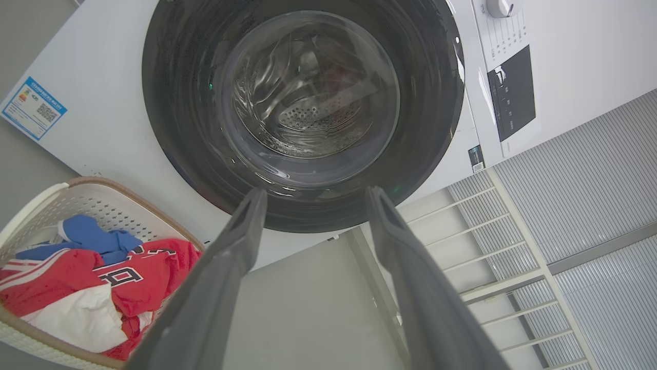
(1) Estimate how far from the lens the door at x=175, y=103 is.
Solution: 38 cm
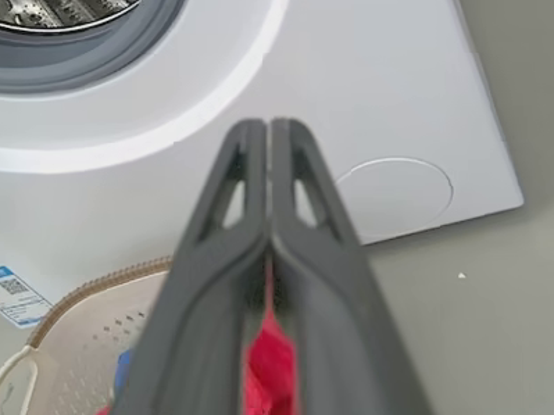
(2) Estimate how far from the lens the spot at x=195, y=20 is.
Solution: 53 cm
